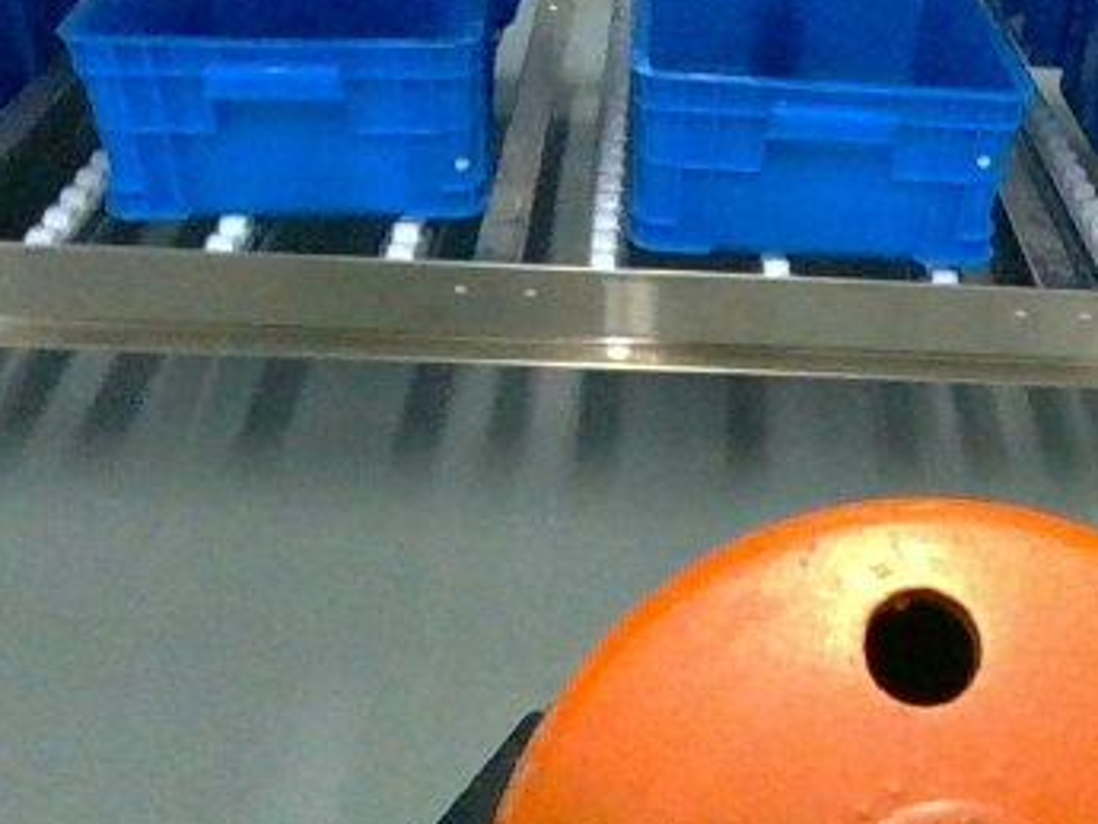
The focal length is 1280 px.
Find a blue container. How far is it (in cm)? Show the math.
Pixel: (813, 160)
Opposite edges: (633, 81), (1027, 101)
Span in the image = √((1027 - 633)² + (101 - 81)²) = 395 px
Actual span ≈ 31.7 cm
Distance = focal length · actual span / span in the image = 1280 · 31.7 / 395 = 102.7 cm
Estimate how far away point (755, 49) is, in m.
1.412
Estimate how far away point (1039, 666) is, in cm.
7.7
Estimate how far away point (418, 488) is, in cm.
134.5
